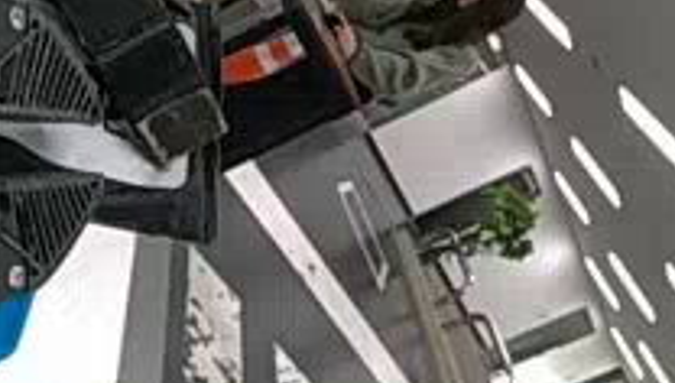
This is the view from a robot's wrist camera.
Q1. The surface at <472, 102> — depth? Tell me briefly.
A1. The surface at <472, 102> sits 7.91 metres from the camera.

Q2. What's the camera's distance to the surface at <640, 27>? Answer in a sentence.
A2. The camera is separated from the surface at <640, 27> by 4.50 metres.

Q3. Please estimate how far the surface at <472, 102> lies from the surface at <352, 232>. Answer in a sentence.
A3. As the crow flies, the surface at <472, 102> to the surface at <352, 232> is 2.68 metres.

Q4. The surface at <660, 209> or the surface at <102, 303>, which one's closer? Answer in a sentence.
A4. Looking at the surface at <102, 303> and the surface at <660, 209>, what sits nearer the lens is the surface at <102, 303>.

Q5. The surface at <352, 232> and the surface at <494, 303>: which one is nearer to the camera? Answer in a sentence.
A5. Out of the surface at <352, 232> and the surface at <494, 303>, closest to the camera is the surface at <352, 232>.

